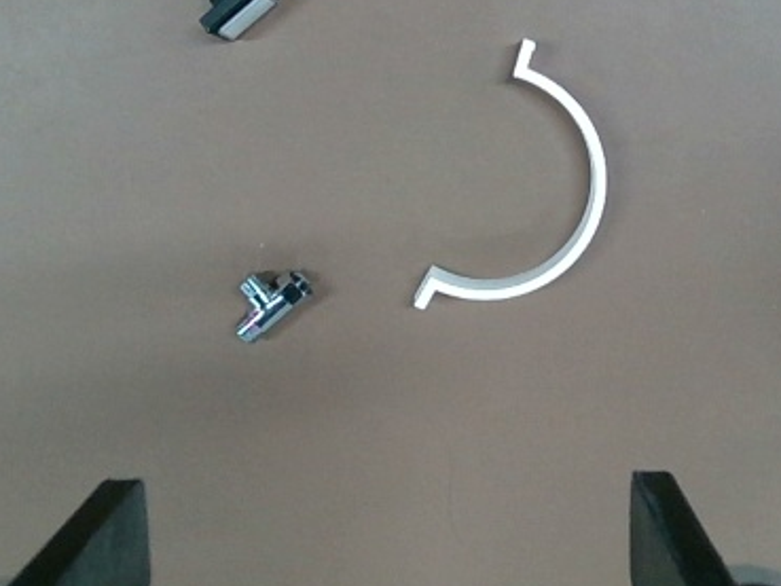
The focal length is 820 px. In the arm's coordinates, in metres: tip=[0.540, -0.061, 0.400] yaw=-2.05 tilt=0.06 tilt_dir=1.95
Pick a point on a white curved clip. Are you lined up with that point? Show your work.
White curved clip: pixel (441, 280)
Spot straight below the gripper: (454, 196)
Gap right in the picture ≈ -0.009 m
Gap up in the picture ≈ -0.054 m
Picture right, in the arm's axes = (cos(yaw), sin(yaw)) = (cos(-2.05), sin(-2.05)) = (-0.461, -0.887)
Picture up, in the arm's axes = (-sin(yaw), cos(yaw)) = (0.887, -0.461)
Move = gap right × picture right + gap up × picture up = -0.009 × (-0.461, -0.887) + (-0.054) × (0.887, -0.461) = (-0.044, 0.033) m
Goal = tip + move = (0.540, -0.061) + (-0.044, 0.033) = (0.496, -0.028) m
Distance to move = √((-0.044)² + 0.033²) = 0.055 m
Lined up (within 0.02 m)? 0.055 ≥ 0.02, so no
